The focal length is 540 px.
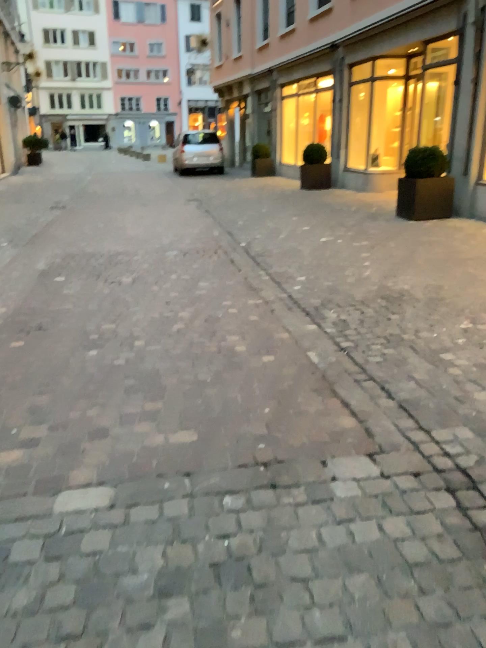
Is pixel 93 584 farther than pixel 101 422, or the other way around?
pixel 101 422

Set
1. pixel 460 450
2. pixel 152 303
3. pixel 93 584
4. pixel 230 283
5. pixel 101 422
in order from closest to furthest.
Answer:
pixel 93 584 → pixel 460 450 → pixel 101 422 → pixel 152 303 → pixel 230 283

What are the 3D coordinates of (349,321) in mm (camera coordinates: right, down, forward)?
(773, 33, 3906)

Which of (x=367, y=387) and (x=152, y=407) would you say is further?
(x=367, y=387)

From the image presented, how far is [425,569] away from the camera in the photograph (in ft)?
5.49

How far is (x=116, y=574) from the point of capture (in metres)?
1.65

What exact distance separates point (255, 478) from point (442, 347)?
1.81 m

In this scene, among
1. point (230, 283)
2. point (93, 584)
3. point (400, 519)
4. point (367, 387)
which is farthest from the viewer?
point (230, 283)

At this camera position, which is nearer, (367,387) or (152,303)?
(367,387)

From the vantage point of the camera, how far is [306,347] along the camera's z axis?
345 centimetres

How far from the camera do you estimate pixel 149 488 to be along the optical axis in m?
2.05

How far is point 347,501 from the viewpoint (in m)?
1.98

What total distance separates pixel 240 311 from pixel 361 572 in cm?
265

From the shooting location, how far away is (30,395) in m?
2.84

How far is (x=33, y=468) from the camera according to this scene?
2.20 meters

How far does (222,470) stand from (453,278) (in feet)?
11.4

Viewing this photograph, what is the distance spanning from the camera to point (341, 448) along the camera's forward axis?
2318 mm

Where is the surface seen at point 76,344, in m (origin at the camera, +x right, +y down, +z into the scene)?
(-1.07, 0.18, 3.51)

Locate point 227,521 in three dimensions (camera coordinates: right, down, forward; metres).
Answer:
(-0.05, 0.71, 1.87)

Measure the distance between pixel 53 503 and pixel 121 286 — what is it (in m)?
3.10

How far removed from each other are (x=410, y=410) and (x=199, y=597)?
4.82ft

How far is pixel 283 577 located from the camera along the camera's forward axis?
1.65 meters

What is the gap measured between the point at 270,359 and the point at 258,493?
130cm
